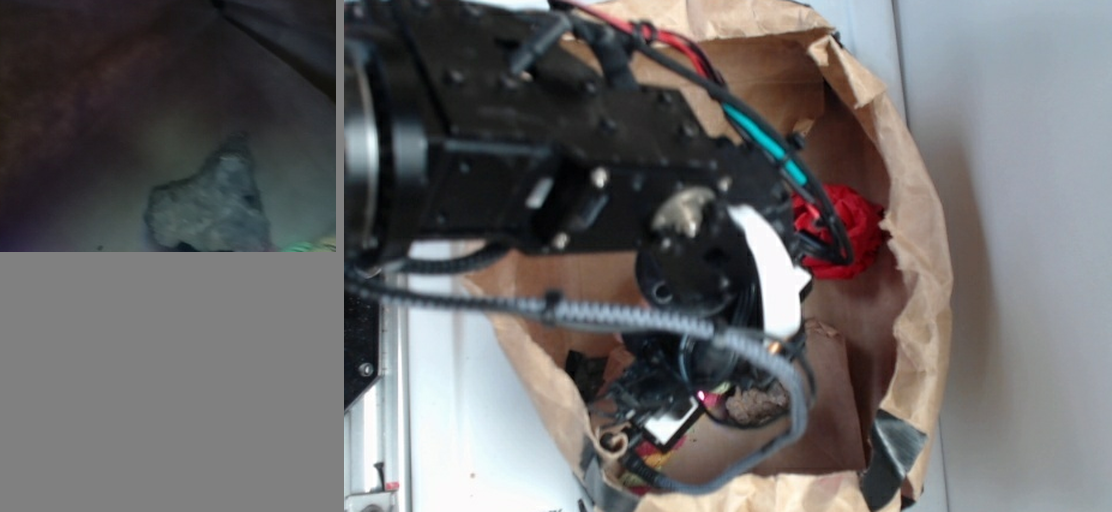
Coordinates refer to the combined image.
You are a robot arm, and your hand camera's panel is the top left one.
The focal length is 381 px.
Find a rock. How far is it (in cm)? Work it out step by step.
Pixel: (211, 201)
Opposite edges: (144, 221), (258, 192)
Size in pixels = √((258 - 144)² + (221 - 192)²) = 118 px
True size ≈ 3.4 cm
Depth = focal length × true size / size in pixels = 381 × 3.4 / 118 = 11.0 cm
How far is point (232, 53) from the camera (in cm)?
15.2
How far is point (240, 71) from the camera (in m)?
0.150
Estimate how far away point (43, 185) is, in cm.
14.4
